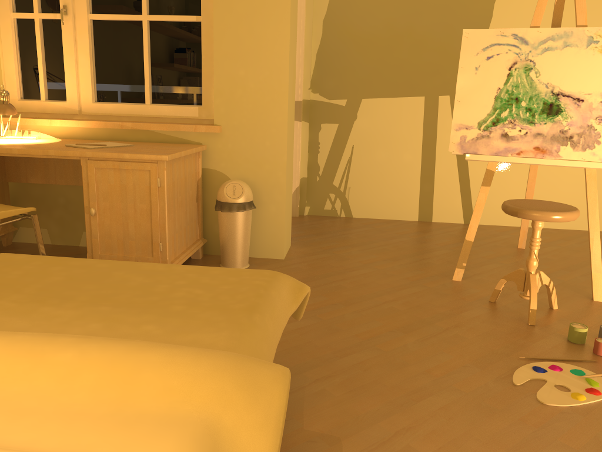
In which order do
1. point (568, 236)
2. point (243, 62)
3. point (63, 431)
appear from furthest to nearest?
point (568, 236)
point (243, 62)
point (63, 431)

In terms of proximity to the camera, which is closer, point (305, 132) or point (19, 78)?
point (19, 78)

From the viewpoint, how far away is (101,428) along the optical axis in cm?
93

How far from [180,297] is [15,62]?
2.74 m

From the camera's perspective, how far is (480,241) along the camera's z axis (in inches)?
158

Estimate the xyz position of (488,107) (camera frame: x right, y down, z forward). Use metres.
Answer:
(1.06, -0.67, 2.96)

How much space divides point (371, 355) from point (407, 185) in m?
2.68

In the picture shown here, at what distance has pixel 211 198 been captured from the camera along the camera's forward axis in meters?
3.35

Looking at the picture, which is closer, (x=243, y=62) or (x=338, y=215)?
(x=243, y=62)

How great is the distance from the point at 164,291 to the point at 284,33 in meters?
2.02

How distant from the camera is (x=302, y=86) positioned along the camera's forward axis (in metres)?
4.40

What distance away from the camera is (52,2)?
3.34 meters

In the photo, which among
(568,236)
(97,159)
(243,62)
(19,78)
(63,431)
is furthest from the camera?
(568,236)

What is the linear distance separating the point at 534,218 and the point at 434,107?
2.23 metres

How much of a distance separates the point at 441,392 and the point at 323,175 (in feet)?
9.76

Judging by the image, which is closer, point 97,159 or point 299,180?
point 97,159

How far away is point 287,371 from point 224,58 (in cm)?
246

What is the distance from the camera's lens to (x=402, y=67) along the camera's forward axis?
172 inches

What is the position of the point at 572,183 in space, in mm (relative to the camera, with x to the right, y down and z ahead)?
(2304, -362, 4427)

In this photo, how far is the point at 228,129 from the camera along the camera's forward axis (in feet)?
10.6

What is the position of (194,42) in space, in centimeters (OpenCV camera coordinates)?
(-67, -116, 329)

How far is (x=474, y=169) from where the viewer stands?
14.7ft

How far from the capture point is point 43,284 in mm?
1617
